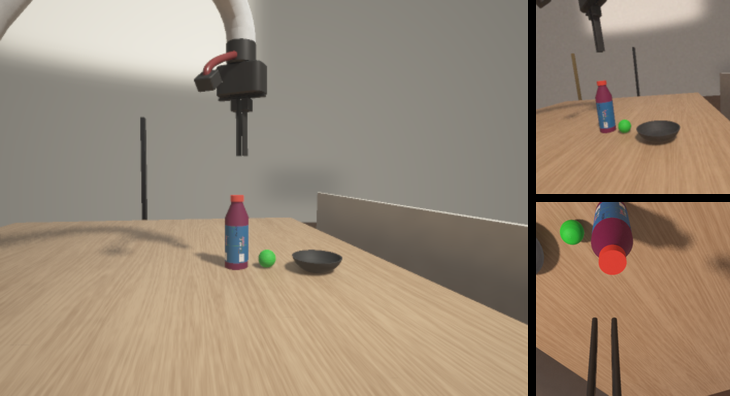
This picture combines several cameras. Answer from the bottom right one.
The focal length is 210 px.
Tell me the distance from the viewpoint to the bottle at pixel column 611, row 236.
About 23.5 centimetres
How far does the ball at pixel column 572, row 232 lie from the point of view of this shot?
About 32.1 centimetres
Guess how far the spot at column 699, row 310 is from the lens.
About 50.7 centimetres
